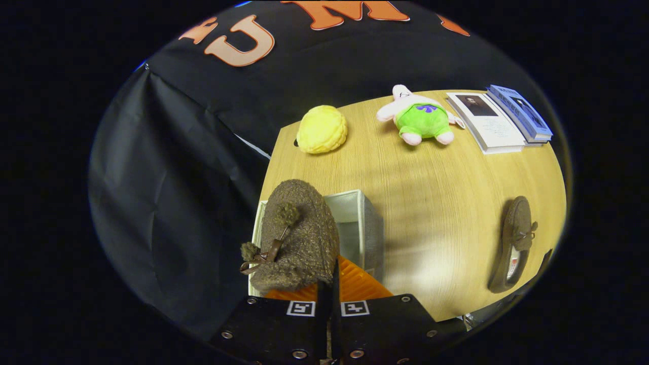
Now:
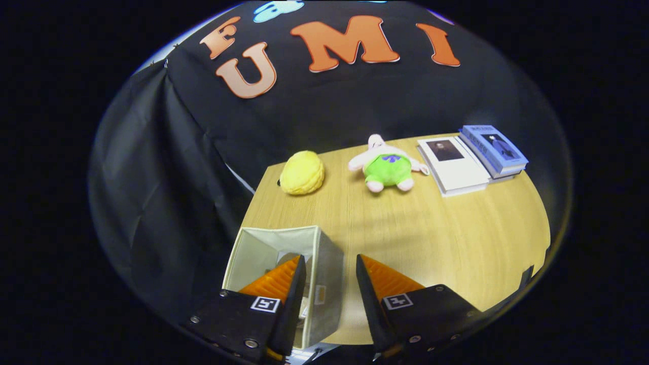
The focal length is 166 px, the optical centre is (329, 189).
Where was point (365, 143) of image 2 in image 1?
[388, 94]
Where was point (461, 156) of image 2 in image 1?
[495, 114]
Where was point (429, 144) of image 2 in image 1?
[459, 97]
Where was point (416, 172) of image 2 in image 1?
[452, 125]
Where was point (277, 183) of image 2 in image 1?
[293, 143]
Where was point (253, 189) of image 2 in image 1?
[268, 154]
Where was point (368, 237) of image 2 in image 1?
[408, 196]
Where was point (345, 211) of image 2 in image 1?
[378, 168]
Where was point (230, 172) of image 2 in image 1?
[241, 141]
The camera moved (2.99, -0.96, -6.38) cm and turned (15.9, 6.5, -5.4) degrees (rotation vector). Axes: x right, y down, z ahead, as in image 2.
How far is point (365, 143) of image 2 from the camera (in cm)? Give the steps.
In image 1: (388, 94)
Lens distortion: too large to triangulate
Depth ≈ 72.5 cm
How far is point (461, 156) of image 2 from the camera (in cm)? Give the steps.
In image 1: (495, 114)
Lens distortion: too large to triangulate
Depth ≈ 41.5 cm
